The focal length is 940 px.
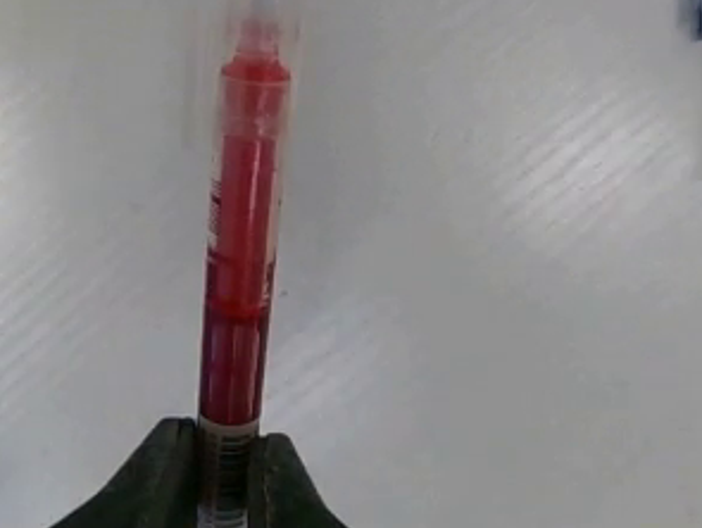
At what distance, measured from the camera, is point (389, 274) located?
0.837ft

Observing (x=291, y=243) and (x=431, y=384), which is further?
(x=431, y=384)

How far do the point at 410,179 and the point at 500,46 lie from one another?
0.130ft

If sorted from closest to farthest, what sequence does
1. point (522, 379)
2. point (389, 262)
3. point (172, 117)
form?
point (172, 117), point (389, 262), point (522, 379)

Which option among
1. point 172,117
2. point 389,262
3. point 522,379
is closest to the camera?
point 172,117

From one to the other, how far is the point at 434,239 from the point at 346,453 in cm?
6.7

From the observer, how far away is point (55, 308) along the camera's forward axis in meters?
0.233

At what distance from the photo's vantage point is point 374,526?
27.8 cm

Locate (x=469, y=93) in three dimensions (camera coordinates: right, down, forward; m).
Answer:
(0.030, -0.043, 0.246)

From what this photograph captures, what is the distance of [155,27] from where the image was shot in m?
0.221

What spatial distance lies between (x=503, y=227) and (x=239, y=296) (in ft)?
0.460

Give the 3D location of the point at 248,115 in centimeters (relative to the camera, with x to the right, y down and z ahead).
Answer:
(-1.5, -2.1, 13.2)

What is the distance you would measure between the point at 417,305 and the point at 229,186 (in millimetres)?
134

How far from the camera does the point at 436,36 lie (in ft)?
0.786

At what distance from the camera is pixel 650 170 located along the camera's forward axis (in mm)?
267

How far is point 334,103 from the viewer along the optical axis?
238 mm

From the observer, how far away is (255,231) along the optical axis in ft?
0.440

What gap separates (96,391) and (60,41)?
0.293ft

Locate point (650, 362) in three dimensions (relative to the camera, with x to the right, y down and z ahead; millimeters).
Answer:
(89, 30, 286)

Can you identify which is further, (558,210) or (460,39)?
(558,210)

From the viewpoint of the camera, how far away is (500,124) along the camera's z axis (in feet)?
0.824

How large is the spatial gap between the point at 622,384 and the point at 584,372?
0.014 meters
